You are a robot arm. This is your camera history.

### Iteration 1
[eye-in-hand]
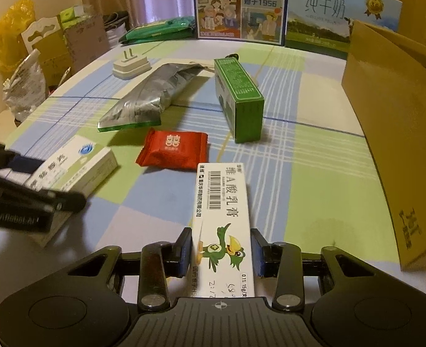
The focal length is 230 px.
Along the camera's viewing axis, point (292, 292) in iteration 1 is 0.06m out.
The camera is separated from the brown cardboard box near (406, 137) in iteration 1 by 0.15m.

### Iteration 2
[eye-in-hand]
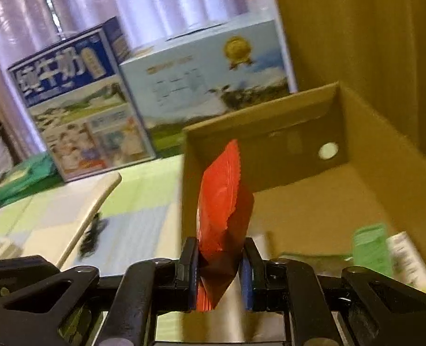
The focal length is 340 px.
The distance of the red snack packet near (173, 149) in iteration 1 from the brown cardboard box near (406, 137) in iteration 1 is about 0.22m.
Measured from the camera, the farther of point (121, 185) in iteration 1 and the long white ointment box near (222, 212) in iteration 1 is point (121, 185) in iteration 1.
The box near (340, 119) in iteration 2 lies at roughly 0.44m from the camera.
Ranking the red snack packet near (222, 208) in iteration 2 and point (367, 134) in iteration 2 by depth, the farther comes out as point (367, 134) in iteration 2.
